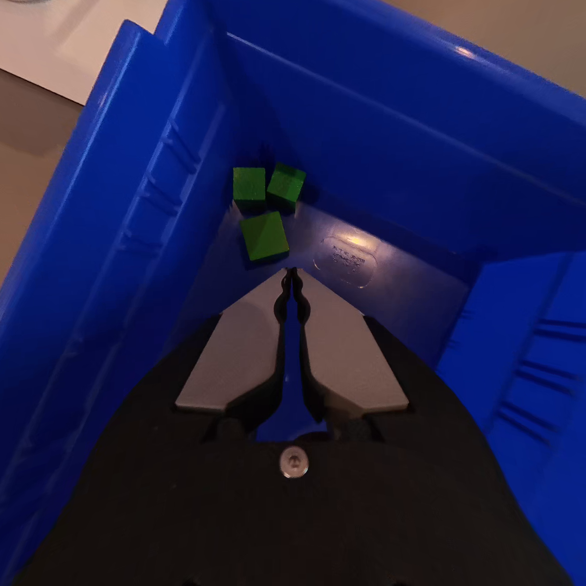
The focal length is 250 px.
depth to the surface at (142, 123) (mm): 86
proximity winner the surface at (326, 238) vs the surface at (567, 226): surface at (567, 226)
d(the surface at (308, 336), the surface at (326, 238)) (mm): 106
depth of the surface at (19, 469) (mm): 99
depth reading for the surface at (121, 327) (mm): 120
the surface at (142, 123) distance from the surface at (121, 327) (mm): 89
